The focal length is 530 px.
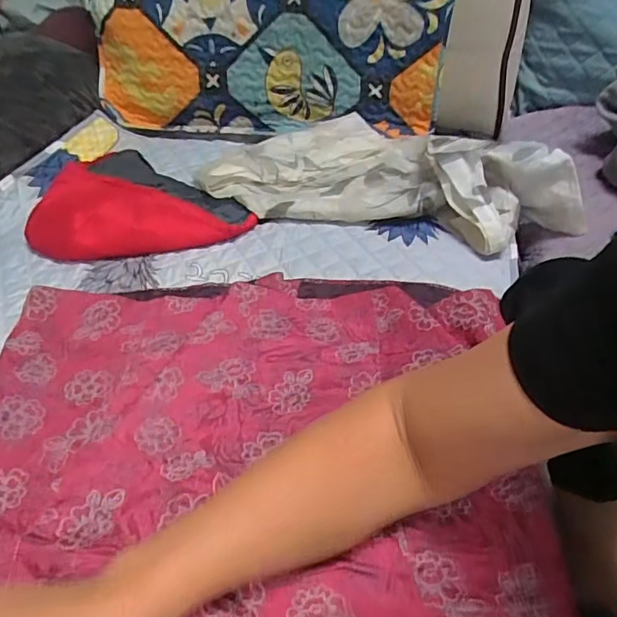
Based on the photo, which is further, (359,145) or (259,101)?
(259,101)

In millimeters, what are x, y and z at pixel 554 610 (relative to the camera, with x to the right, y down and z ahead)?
(176, 216, 377)

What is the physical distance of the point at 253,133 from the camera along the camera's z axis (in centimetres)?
108.0

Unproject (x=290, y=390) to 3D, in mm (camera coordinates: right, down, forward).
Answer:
(-18, 81, 521)

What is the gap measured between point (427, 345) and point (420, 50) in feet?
2.23

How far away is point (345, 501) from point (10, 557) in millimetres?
260

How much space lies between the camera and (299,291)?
63.5 cm

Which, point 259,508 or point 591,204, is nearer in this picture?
point 259,508

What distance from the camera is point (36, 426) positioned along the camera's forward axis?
1.660 feet

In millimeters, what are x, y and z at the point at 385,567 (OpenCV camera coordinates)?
(57, 190, 386)

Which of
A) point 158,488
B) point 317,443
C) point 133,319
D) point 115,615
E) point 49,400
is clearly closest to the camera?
point 115,615

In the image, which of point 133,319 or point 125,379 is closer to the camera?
point 125,379

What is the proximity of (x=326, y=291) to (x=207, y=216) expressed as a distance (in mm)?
225

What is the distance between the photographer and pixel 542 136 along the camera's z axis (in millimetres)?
1033

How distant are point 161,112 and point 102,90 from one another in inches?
5.37

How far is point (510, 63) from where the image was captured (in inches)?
37.54

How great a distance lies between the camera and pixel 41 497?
0.44 m

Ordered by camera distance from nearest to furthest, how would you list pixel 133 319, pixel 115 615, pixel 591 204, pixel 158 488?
pixel 115 615 → pixel 158 488 → pixel 133 319 → pixel 591 204

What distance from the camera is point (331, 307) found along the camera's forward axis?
60.4cm

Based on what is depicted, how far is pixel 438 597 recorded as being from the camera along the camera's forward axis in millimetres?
369

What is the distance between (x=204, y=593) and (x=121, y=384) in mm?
263

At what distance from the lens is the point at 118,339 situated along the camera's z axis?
0.60 m

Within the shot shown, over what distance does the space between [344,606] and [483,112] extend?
3.158ft
